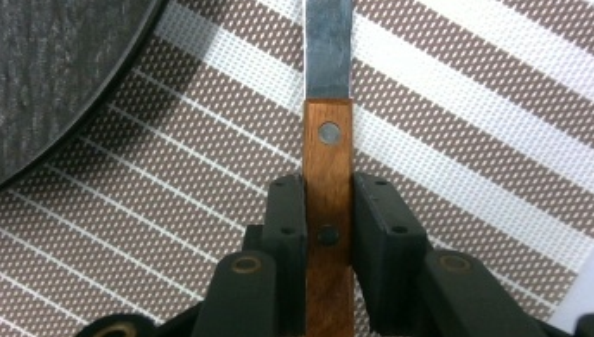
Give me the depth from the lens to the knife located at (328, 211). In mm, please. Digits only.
93

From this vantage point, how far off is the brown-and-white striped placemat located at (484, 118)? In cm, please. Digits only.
11.3

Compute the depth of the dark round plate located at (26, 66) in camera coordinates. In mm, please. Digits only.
104

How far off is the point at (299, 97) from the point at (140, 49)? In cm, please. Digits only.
4.6

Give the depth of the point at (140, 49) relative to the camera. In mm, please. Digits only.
97

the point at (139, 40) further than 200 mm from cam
No

